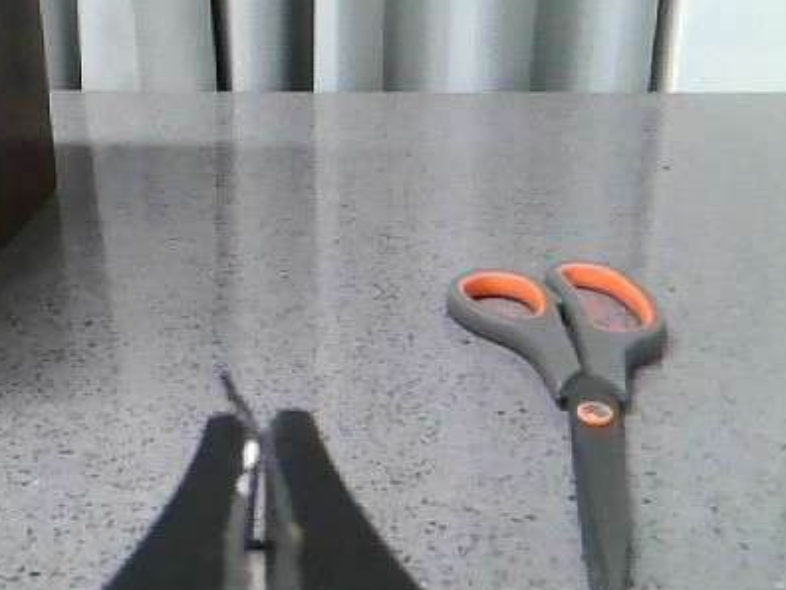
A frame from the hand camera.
Would the scissors near (584, 360) remain out ahead of the end effector after it moves 40 cm forward?
Nope

In this wrist-cam shot, is the scissors near (584, 360) on the left or the right side of the fingers? Reply in plain English.
Going by the photo, right.

